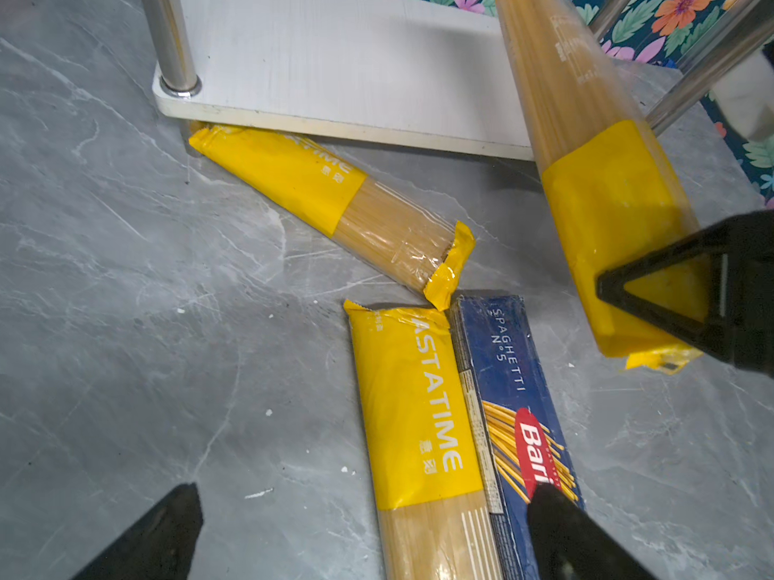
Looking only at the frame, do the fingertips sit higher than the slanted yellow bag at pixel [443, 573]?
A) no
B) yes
B
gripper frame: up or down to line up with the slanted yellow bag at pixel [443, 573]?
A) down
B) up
A
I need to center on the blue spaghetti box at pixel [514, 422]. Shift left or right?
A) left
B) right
B
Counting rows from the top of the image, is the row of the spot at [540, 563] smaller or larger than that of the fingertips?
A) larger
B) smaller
A
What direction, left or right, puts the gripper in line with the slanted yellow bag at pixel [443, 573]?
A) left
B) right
B
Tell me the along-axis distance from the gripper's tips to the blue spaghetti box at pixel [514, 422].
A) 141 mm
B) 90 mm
A
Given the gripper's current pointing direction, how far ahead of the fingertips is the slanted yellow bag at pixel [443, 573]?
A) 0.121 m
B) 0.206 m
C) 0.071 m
C
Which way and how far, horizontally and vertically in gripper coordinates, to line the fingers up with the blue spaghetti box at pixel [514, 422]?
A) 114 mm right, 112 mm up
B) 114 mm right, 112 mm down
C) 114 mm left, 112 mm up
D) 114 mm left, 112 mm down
B
